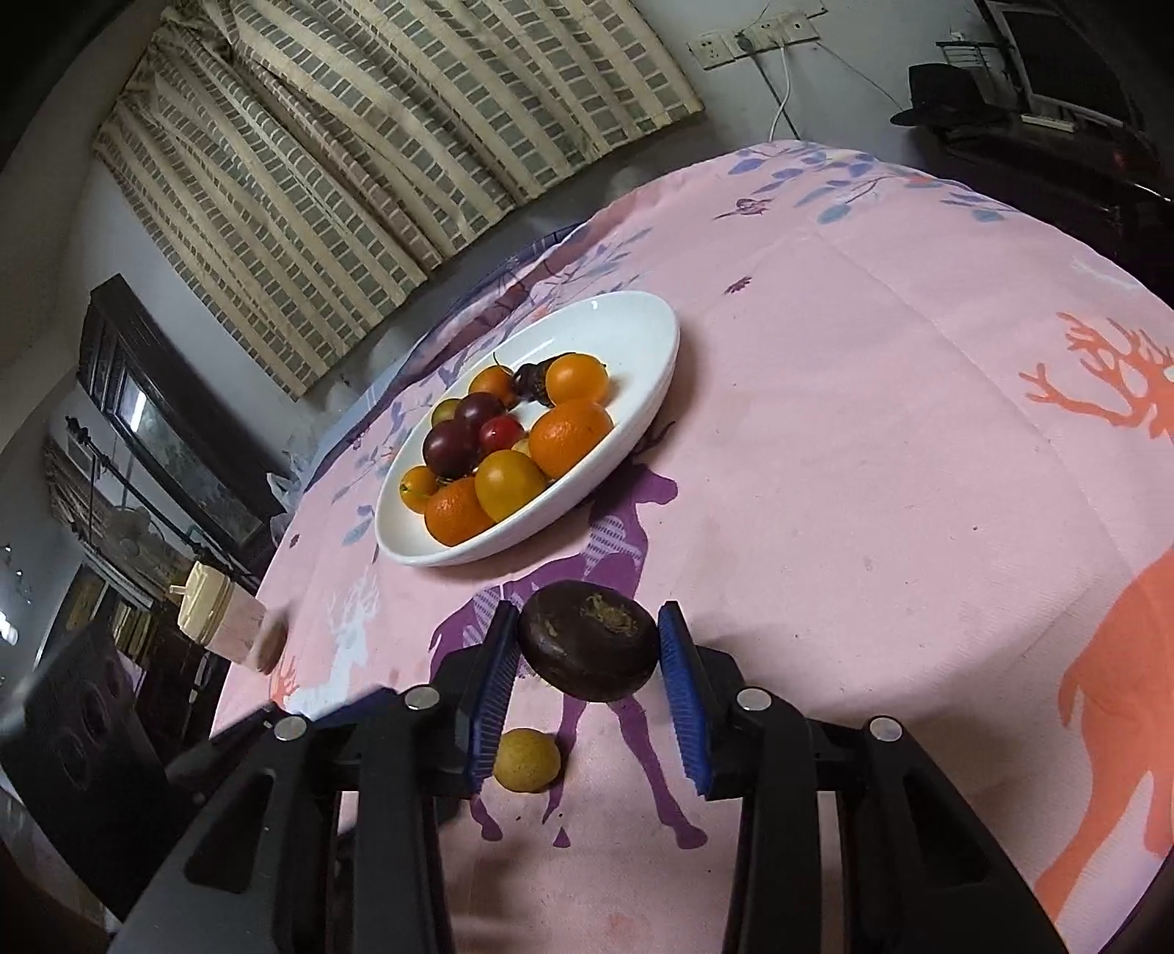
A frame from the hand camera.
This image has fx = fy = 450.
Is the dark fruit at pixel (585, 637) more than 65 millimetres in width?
No.
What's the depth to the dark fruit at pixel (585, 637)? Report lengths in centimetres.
10.8 centimetres.
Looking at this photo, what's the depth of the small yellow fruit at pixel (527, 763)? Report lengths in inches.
5.6 inches.
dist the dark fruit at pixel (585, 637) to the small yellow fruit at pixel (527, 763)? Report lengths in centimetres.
7.3 centimetres.
